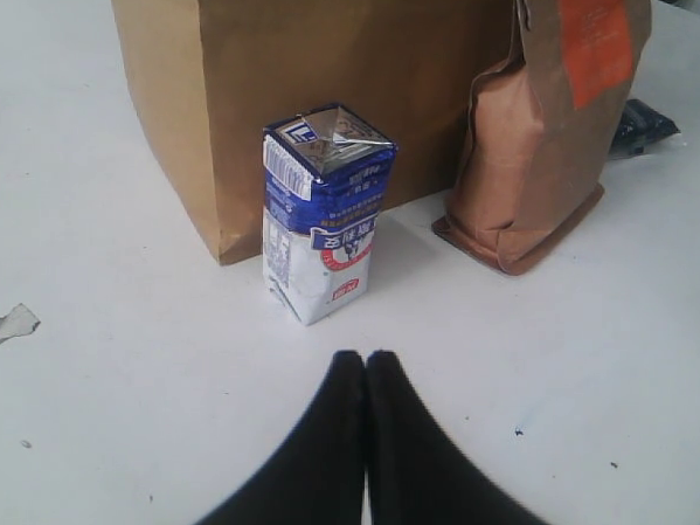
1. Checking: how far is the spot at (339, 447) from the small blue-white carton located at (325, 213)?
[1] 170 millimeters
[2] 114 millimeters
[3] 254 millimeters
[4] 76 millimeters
1
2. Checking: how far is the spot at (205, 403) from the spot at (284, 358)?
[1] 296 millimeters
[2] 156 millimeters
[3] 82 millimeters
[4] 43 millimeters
4
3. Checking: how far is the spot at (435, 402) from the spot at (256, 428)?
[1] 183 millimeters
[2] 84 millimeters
2
